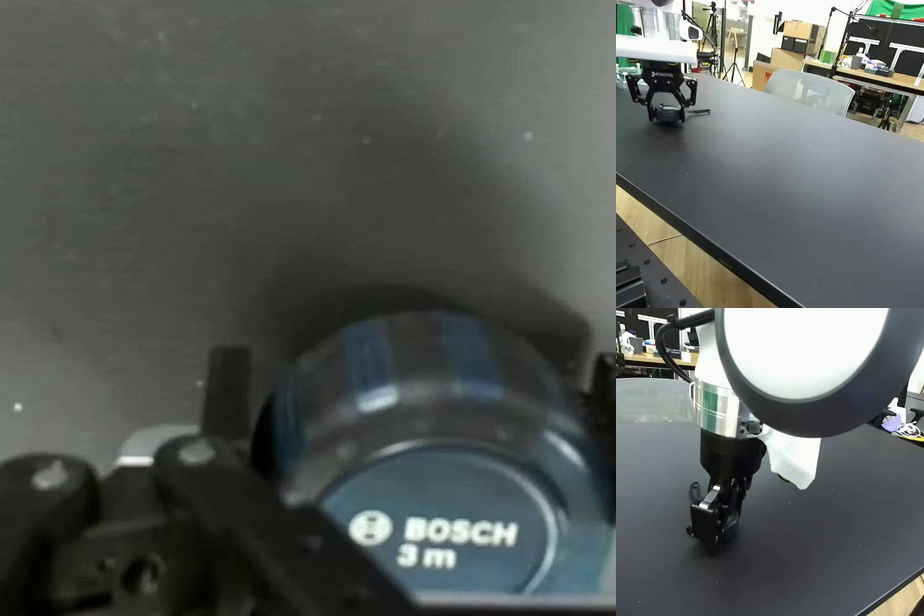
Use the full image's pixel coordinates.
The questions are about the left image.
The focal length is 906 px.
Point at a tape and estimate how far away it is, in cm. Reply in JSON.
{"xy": [436, 466], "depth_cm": 13.9}
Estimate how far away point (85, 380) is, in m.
0.188
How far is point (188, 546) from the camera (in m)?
0.115
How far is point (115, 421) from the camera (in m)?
0.192
